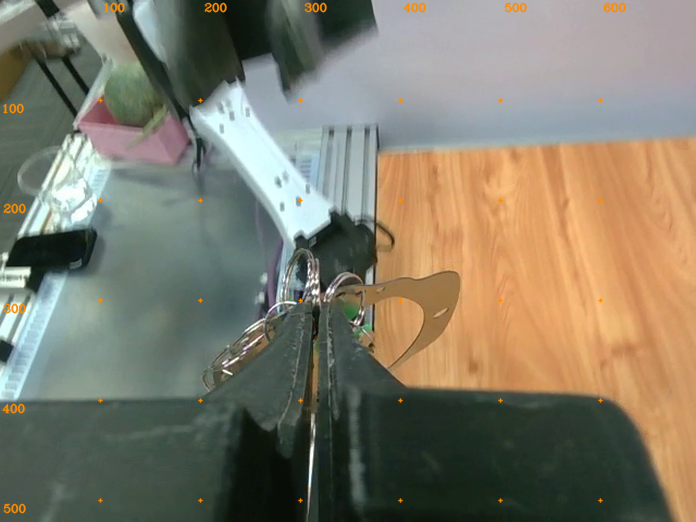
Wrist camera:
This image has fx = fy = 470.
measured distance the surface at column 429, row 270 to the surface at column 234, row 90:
32.8 cm
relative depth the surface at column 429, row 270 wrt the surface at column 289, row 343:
52.0 cm
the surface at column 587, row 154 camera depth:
69.7 cm
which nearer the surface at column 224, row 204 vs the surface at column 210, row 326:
the surface at column 210, row 326
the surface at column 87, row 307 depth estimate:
64.9 cm
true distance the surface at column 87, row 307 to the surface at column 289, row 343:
65.6 cm
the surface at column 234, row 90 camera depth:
49.8 cm
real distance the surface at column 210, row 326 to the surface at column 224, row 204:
20.7 cm
